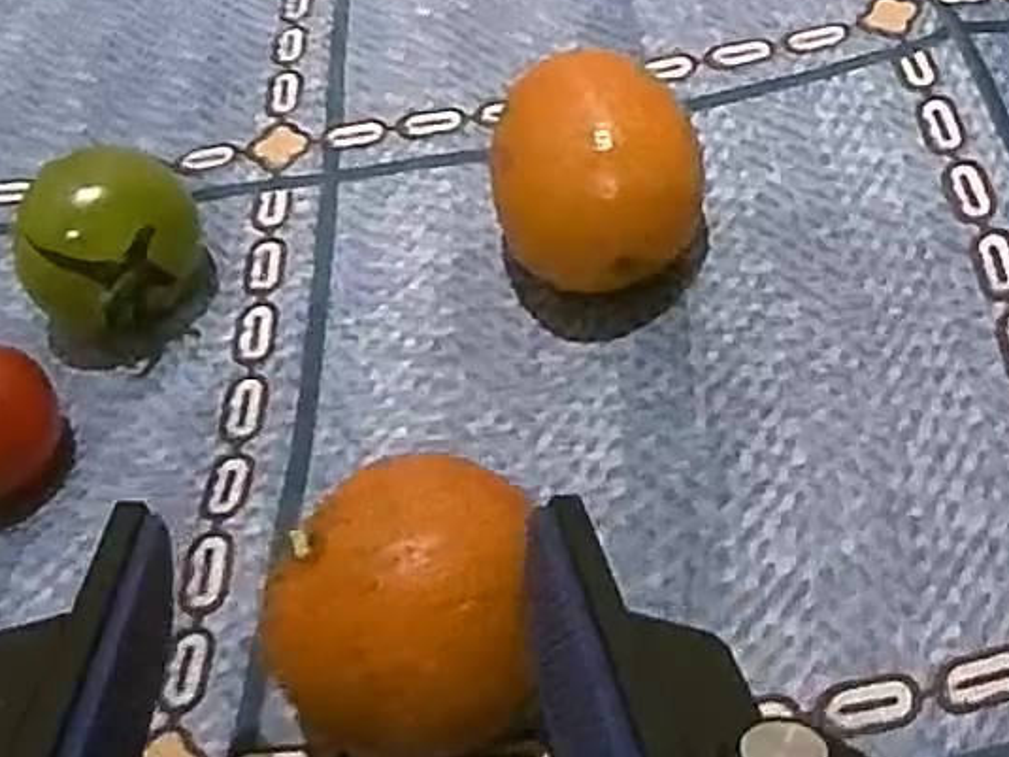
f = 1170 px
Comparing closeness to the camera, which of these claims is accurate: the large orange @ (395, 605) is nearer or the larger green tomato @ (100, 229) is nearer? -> The large orange is nearer.
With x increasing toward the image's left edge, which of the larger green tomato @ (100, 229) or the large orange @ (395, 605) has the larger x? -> The larger green tomato.
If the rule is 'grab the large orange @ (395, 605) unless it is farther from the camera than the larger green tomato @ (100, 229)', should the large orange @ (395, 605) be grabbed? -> Yes.
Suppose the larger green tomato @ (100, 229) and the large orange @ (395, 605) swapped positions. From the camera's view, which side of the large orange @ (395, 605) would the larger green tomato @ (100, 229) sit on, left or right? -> Right.
